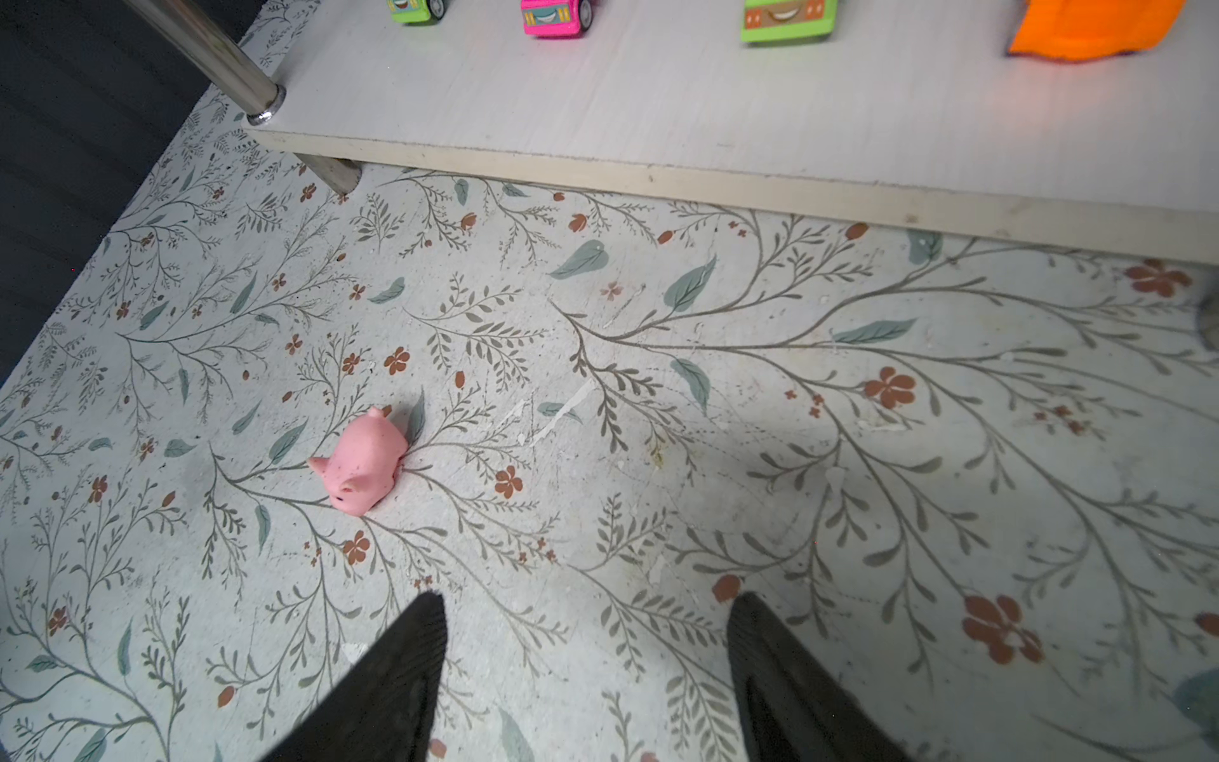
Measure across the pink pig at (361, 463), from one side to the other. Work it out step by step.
Real size ≈ 3.4 cm
Edge pixels: (340, 437), (387, 493)
Size in the image = √((387 - 340)² + (493 - 437)²) = 73 px
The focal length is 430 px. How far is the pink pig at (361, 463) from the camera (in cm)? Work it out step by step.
Depth = focal length × real size / size in the image = 430 × 3.4 / 73 = 20.0 cm
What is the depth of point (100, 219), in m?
0.496
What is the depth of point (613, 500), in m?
0.182
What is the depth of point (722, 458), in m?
0.174
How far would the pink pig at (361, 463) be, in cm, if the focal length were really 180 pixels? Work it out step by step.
Depth = focal length × real size / size in the image = 180 × 3.4 / 73 = 8.4 cm
